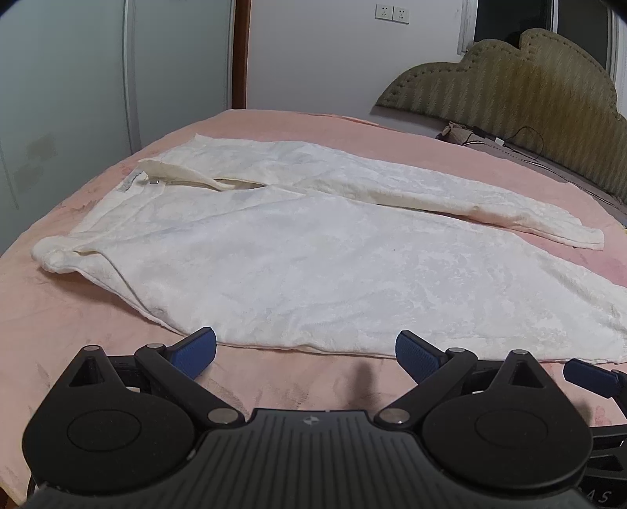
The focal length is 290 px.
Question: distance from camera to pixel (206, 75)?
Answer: About 1.10 m

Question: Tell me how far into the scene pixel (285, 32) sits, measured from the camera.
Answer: About 1.18 m

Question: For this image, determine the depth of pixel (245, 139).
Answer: About 0.50 m

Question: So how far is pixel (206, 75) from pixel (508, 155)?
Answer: About 1.41 m

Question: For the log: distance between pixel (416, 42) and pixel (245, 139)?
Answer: About 1.22 m

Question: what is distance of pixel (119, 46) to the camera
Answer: About 0.56 m

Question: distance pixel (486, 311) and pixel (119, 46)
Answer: About 1.06 m

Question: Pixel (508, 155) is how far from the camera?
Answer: About 1.01 m

